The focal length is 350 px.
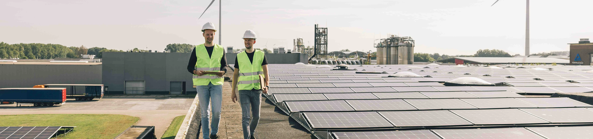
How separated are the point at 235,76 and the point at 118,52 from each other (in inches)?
2352

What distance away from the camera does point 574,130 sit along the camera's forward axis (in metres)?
5.78

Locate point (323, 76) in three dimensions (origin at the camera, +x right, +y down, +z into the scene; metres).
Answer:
(1.66, 0.40, 21.31)

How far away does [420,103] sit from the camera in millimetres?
8672

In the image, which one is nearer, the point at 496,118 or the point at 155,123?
the point at 496,118

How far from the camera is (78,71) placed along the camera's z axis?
188 feet

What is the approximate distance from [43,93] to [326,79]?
130 ft

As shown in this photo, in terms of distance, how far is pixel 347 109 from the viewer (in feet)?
25.8

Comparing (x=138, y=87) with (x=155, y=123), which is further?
(x=138, y=87)

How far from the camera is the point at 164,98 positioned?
5359cm

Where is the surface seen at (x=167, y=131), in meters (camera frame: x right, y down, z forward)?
(-9.81, 4.77, 26.80)

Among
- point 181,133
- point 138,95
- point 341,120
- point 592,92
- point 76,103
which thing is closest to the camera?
point 341,120

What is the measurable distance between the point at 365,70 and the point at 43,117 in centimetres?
3062

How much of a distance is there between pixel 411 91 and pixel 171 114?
98.3 feet

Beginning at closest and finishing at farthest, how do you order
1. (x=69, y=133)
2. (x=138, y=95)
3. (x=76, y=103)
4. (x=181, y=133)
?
(x=181, y=133) → (x=69, y=133) → (x=76, y=103) → (x=138, y=95)

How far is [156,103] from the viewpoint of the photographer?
155ft

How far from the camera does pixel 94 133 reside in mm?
26422

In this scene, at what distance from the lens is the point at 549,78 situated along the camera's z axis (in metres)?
23.5

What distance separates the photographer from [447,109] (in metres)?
7.78

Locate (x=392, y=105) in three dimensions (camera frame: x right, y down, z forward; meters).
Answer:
(2.30, 0.86, 8.38)

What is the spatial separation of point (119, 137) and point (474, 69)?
119 feet

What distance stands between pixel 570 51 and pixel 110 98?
9391cm

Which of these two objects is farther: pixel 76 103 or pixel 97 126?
pixel 76 103
